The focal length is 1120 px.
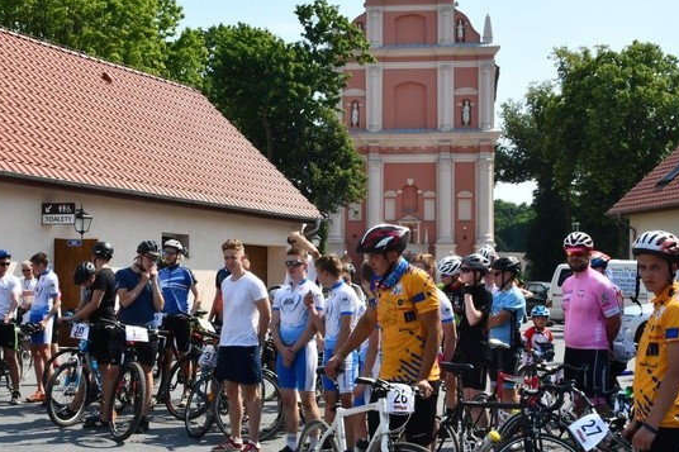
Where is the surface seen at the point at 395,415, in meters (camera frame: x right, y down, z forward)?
(0.34, 1.16, 6.86)

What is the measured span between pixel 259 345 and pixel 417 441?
4143 millimetres

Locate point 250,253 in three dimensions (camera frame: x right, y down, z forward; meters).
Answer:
(-2.54, 0.79, 31.91)

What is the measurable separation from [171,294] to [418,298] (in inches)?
303

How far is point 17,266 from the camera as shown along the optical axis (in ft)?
71.3

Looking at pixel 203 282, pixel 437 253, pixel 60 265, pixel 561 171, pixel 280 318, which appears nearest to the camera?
pixel 280 318

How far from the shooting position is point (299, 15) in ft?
162

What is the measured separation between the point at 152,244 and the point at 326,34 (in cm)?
3810

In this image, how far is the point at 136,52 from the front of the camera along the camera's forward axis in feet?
138

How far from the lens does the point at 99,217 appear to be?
2448 centimetres

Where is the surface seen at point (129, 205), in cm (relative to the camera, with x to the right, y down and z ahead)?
(-476, -46, 2545)

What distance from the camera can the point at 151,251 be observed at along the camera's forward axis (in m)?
12.7

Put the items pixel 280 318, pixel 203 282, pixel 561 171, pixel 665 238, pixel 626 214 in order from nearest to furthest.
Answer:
pixel 665 238
pixel 280 318
pixel 203 282
pixel 626 214
pixel 561 171

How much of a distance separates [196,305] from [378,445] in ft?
29.1

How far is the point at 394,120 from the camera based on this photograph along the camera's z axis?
77943 millimetres

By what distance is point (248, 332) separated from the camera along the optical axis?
35.7 feet

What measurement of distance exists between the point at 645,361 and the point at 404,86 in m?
72.3

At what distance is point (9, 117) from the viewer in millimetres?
23488

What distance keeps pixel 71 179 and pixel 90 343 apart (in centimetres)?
1110

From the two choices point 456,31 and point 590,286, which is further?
point 456,31

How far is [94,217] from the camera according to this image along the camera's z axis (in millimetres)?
24340

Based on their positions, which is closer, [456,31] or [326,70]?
[326,70]

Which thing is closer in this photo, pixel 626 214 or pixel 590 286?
pixel 590 286
